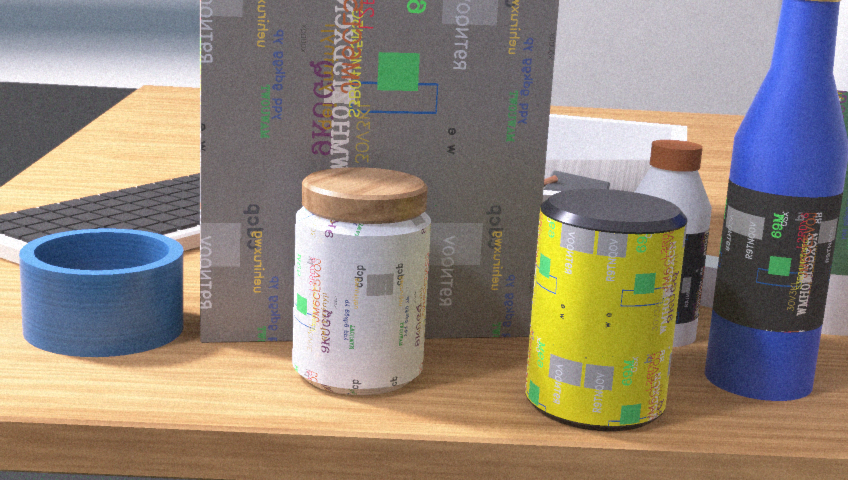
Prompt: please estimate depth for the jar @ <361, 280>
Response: I'd estimate 610 millimeters.

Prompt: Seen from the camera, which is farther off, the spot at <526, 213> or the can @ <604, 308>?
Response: The spot at <526, 213> is the more distant one.

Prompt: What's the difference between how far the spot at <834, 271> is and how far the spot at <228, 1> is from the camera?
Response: 112 millimeters behind.

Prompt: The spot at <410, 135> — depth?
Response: 681 millimeters, roughly.

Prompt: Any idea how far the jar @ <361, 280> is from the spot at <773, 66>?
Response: It's about 245 millimeters.

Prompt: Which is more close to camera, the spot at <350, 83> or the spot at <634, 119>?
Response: Should be the spot at <350, 83>.

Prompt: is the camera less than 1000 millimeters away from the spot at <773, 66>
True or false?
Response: true

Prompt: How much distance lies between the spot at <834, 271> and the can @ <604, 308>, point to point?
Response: roughly 239 millimeters

